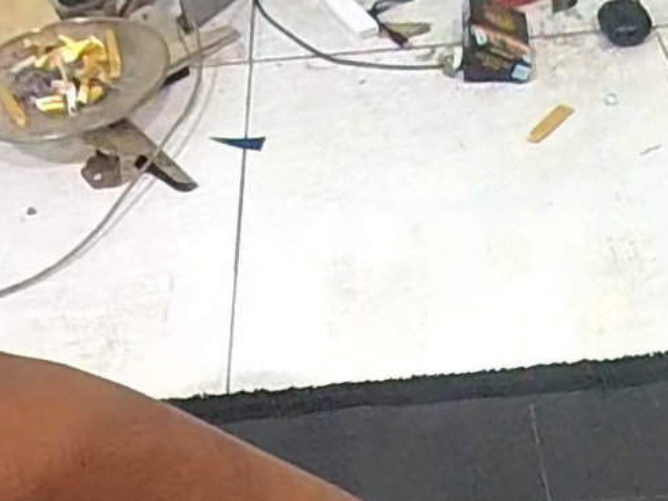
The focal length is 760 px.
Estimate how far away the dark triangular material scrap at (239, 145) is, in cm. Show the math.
Endpoints: (212, 141), (265, 141)
True size ≈ 4.8 cm
Size in pixels = 265 - 212 = 53 px
Distance from the camera = focal length * true size / size in pixels = 760 * 4.8 / 53 = 68.8 cm
